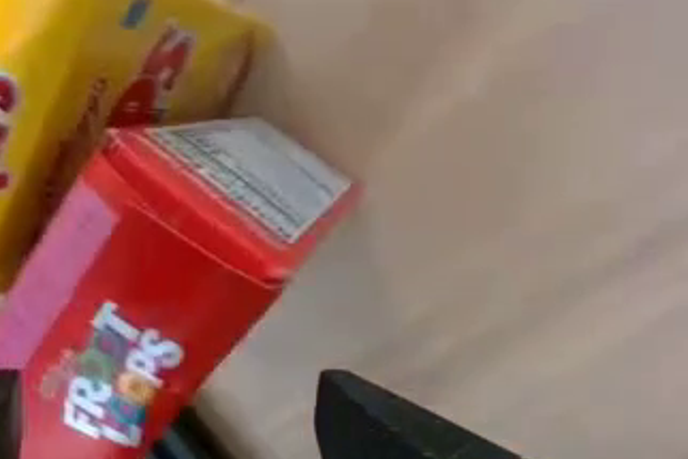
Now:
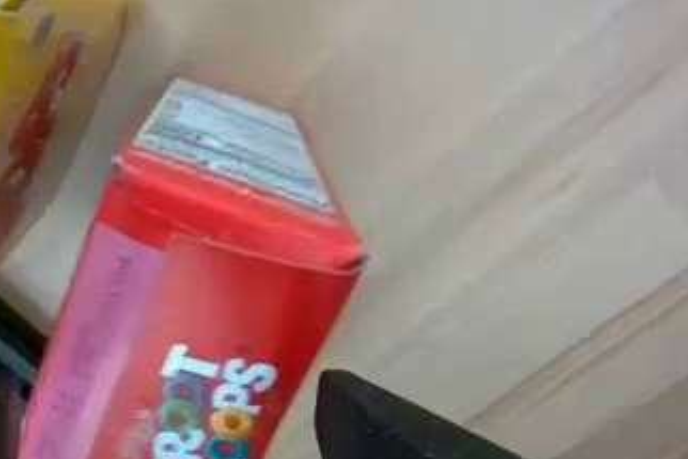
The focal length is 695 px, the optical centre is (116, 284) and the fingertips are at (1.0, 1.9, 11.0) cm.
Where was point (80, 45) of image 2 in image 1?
[185, 50]
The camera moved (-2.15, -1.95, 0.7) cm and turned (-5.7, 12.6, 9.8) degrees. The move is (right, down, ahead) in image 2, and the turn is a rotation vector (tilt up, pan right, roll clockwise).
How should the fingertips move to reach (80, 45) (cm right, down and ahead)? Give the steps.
In image 1: (185, 50)
Lens distortion: small
With the camera's turn undone = (185, 50) rotated by (5.7, -12.6, -9.8) degrees = (-17, -28)
Disparity in x = -17 - 80 = -97 px
Pixels from centre = -17 - 116 = -133 px
Depth = (focal length × move right - pixels from centre × move ahead) / disparity = (695 × (-2.15) - (-133) × 0.7) / (-97) = (-1494.25 - (-93.1)) / (-97) = -1401.15 / (-97) = 14.4 cm
Right of the camera = (x - centre x) × depth / focal length = (80 - 116) × 14.4 / 695 = -0.7 cm
Down from the camera = (y - centre y) × depth / focal length = (45 - 284) × 14.4 / 695 = -5.0 cm
From the fingertips = (right, down, depth) - fingertips = (-0.7, -5.0, 14.4) - (1.0, 1.9, 11.0) = (-1.7, -6.9, 3.4) cm
If I closed now, would that point be between the fingertips? no
